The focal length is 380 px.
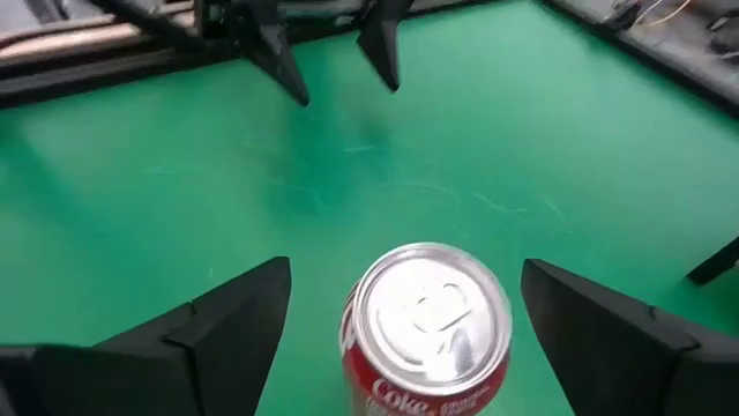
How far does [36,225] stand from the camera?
29.1cm

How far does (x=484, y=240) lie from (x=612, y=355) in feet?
0.748

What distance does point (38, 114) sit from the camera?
1.228 ft

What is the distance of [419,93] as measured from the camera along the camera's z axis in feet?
1.372

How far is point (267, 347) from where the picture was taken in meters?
0.090

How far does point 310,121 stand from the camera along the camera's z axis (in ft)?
1.248

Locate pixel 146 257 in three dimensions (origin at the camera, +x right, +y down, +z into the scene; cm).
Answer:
(-17.1, 3.4, 27.7)

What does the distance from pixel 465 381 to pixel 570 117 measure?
1.245 feet

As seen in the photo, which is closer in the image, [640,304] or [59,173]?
[640,304]

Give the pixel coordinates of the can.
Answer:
[427, 314]

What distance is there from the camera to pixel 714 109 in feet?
1.378

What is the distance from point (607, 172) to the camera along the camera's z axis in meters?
0.350

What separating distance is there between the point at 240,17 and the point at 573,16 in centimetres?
48.5

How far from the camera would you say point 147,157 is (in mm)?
342

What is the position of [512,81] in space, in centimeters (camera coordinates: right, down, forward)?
(16.2, -15.2, 44.0)

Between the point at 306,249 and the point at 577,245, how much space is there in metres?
0.213

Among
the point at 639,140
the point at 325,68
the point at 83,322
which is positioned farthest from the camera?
the point at 325,68

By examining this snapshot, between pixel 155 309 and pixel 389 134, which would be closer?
pixel 155 309
